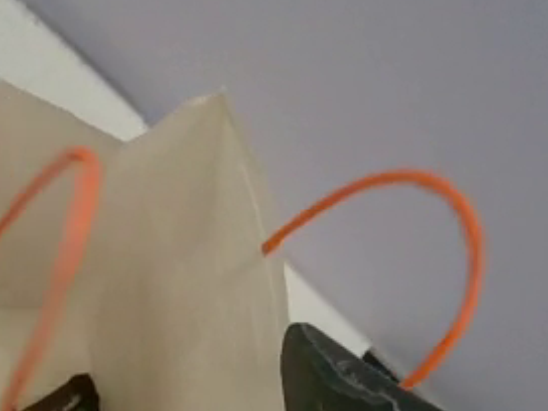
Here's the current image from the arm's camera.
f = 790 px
### Quick one: depth of the bag at pixel (x=190, y=283) (cm)?
about 37.6 cm

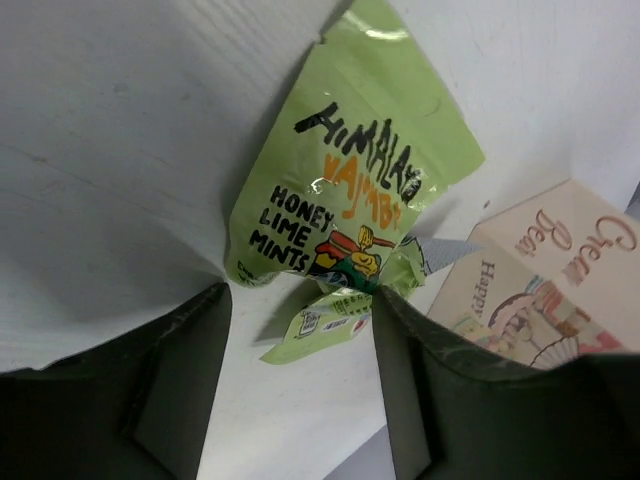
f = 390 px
### Quick one: depth of point (x=103, y=326) (cm)?
about 12.9 cm

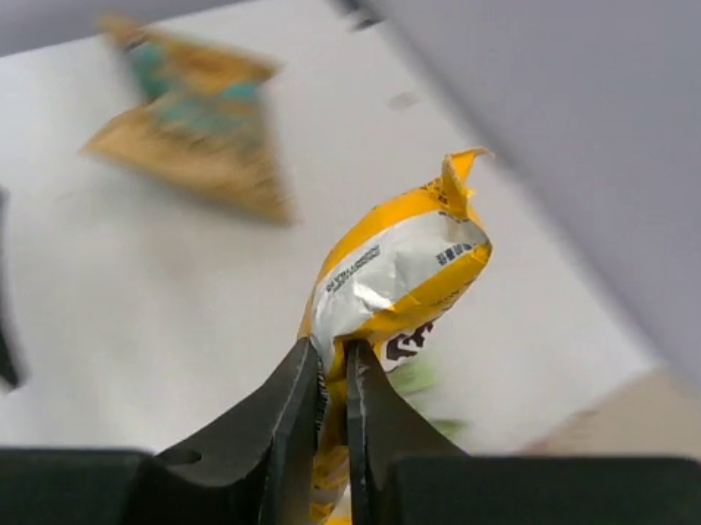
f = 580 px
### Quick one: depth of the packet at pixel (x=396, y=271) (cm)?
about 12.9 cm

